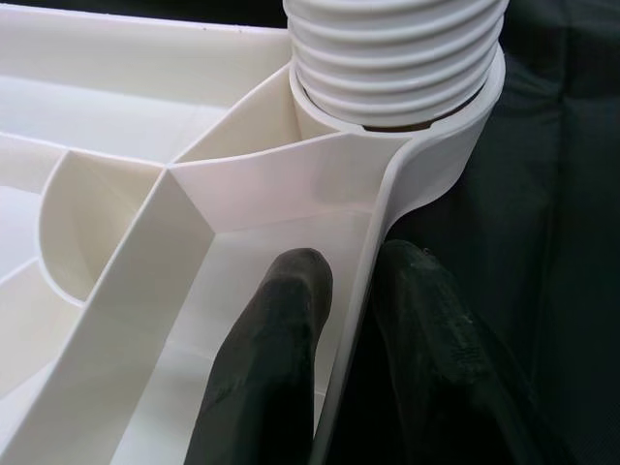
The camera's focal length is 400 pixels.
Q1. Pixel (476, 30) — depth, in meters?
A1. 0.083m

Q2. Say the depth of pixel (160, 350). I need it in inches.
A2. 5.2in

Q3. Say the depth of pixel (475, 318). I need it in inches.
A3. 2.6in

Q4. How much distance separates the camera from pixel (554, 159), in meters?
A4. 0.139m

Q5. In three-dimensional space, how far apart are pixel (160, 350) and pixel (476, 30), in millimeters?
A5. 130mm

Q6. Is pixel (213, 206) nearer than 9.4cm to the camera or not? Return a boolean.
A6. False

